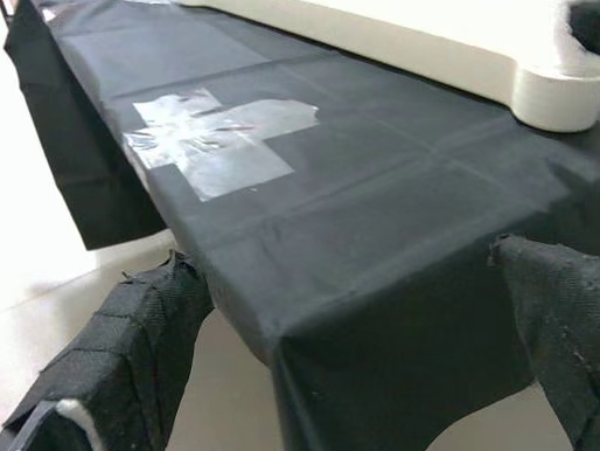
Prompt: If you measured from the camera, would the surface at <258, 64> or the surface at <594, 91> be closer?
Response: The surface at <594, 91>.

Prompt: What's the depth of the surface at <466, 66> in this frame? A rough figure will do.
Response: 342 mm.

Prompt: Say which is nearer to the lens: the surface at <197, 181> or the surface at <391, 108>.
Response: The surface at <197, 181>.

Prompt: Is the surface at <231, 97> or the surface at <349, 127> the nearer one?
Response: The surface at <349, 127>.

